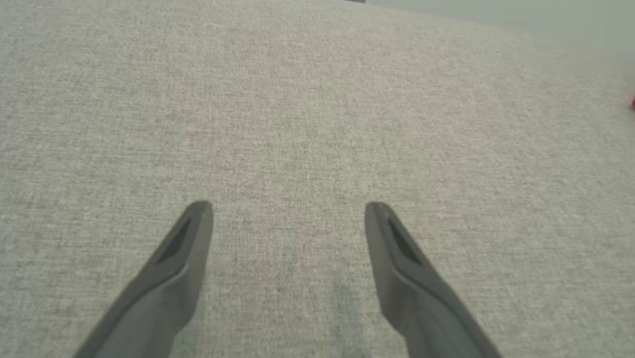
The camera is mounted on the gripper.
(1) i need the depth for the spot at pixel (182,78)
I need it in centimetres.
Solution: Looks like 17.9cm.
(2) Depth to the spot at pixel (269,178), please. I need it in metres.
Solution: Around 0.147m.
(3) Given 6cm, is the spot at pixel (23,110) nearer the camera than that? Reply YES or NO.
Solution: NO
